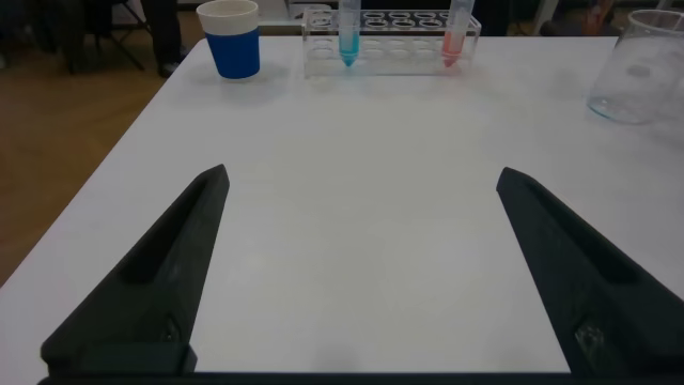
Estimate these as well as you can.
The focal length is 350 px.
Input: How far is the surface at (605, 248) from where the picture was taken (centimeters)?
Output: 8.3
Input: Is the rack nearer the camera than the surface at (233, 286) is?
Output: No.
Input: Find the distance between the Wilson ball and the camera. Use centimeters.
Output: Not visible.
